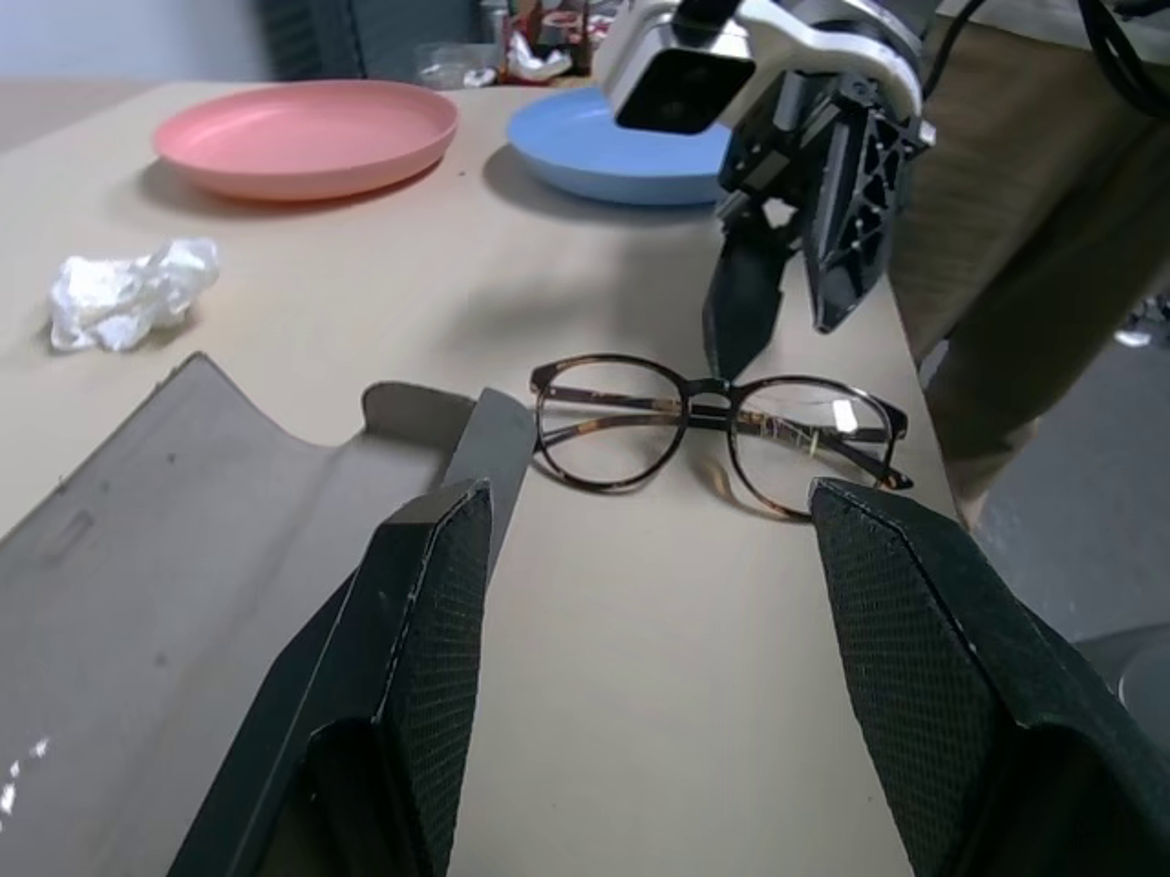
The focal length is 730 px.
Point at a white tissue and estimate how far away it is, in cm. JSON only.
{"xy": [106, 302], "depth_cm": 31.6}
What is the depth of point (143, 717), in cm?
17.3
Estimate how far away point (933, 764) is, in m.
0.07
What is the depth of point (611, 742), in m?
0.17
